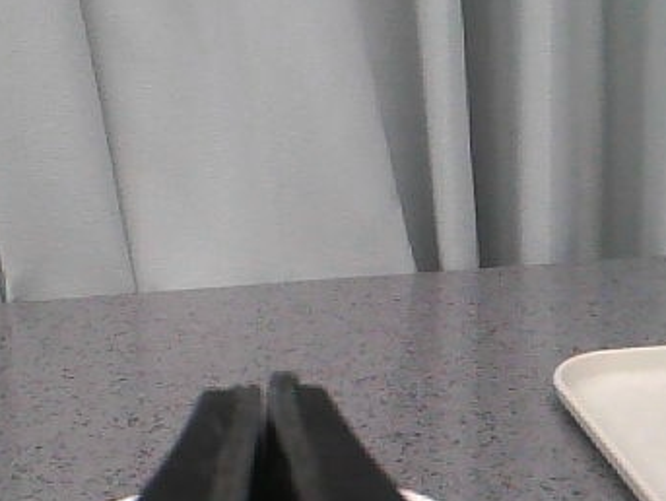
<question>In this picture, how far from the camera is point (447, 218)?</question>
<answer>25.9 inches</answer>
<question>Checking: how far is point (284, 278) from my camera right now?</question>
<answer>25.7 inches</answer>
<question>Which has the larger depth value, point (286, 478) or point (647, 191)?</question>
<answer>point (647, 191)</answer>
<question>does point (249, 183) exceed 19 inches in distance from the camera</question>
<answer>yes</answer>
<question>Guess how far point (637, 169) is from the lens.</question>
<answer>26.6 inches</answer>
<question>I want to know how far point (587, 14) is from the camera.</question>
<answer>25.6 inches</answer>
